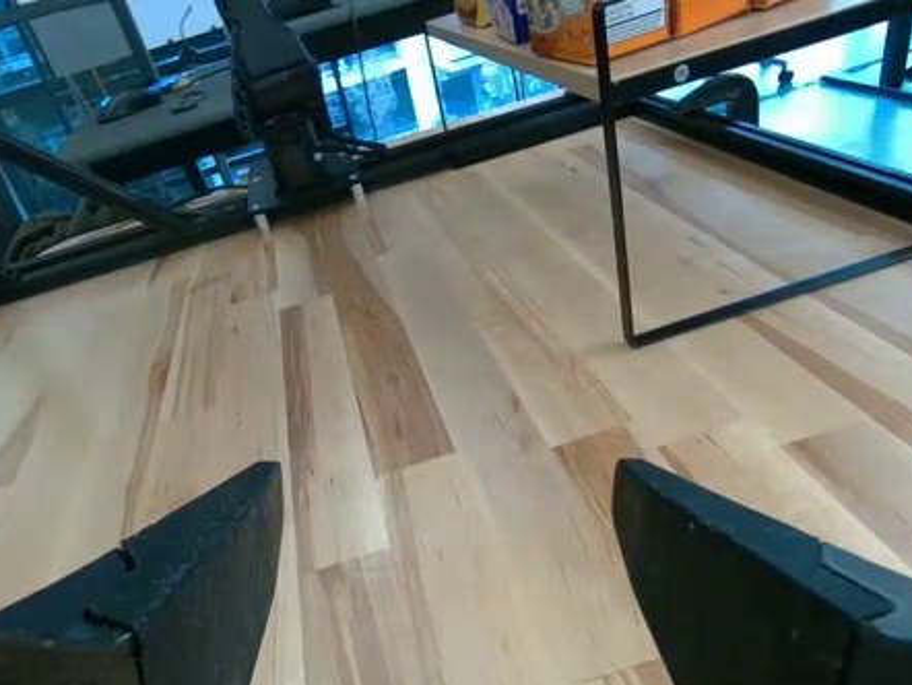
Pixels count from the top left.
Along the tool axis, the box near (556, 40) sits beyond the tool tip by 303 millimeters.
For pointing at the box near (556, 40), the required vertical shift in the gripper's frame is up.
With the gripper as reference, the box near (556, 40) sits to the right.
